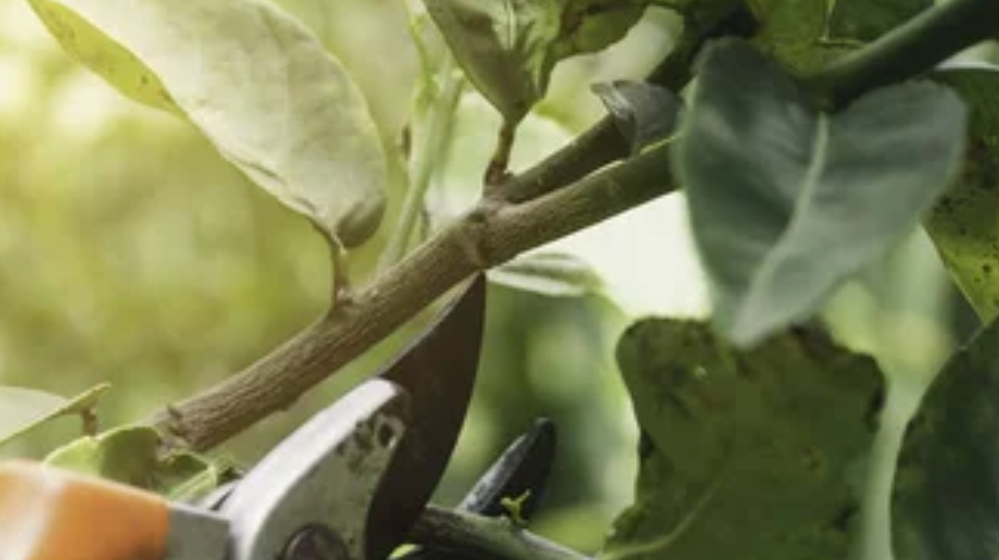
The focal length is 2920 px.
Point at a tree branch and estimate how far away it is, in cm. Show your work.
Location: (409, 295)
Endpoints: (162, 431), (663, 153)
Span in pixels = √((663 − 162)² + (431 − 153)²) = 573 px
Actual span ≈ 7.9 cm
Distance = focal length × actual span ÷ span in pixels = 2920 × 7.9 ÷ 573 = 40.3 cm
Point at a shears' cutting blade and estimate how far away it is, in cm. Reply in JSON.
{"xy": [431, 419], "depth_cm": 42.2}
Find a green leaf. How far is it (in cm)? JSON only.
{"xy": [208, 69], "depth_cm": 40.6}
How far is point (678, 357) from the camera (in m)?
0.353
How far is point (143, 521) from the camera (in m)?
0.378
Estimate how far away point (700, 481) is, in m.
0.361
